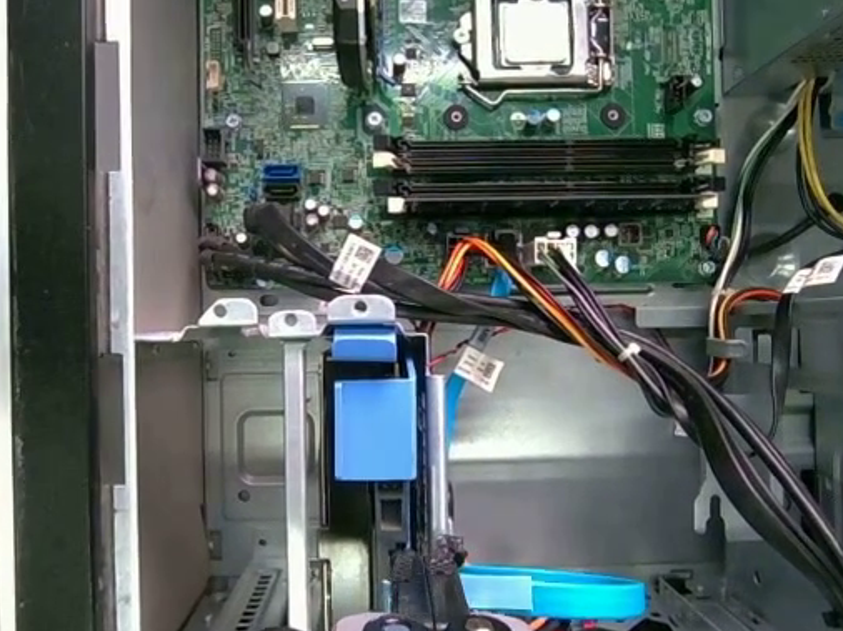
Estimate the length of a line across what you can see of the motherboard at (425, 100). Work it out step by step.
Physical size ≈ 24.5 cm
Endpoints: (202, 100), (715, 100)
Size in pixels = 715 - 202 = 513 px
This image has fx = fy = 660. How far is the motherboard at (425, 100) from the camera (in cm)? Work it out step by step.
Depth = focal length * physical size / size in pixels = 660 * 24.5 / 513 = 31.5 cm
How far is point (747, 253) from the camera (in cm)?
31.8
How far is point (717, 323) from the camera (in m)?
0.298
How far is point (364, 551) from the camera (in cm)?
17.5
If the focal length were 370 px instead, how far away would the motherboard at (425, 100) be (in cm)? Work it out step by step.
Depth = focal length * physical size / size in pixels = 370 * 24.5 / 513 = 17.7 cm
